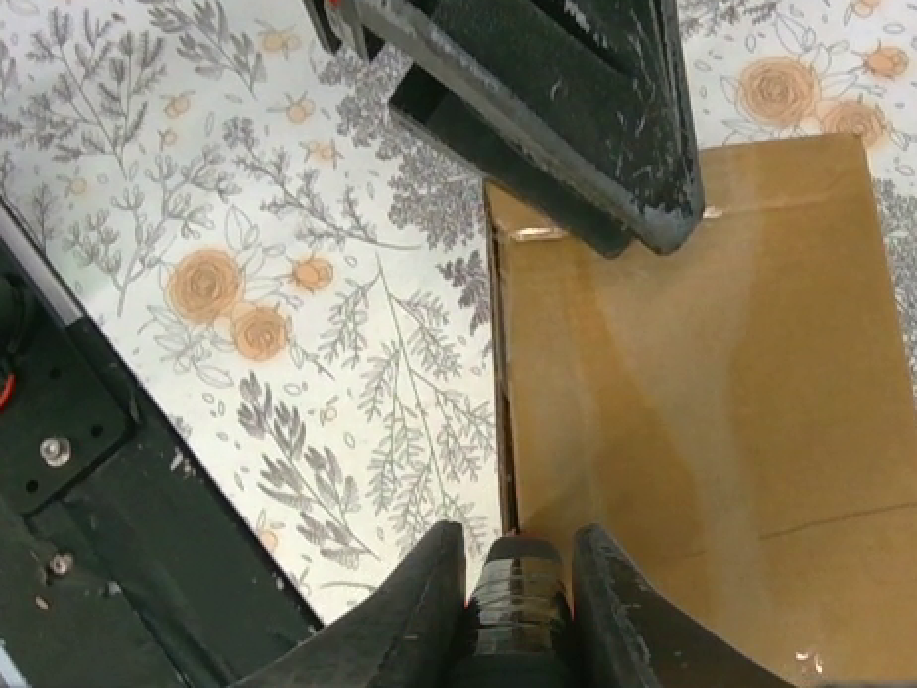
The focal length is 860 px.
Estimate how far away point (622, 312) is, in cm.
24.1
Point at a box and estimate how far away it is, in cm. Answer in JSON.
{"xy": [711, 421], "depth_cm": 23.1}
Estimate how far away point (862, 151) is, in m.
0.244
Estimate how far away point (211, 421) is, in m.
0.418
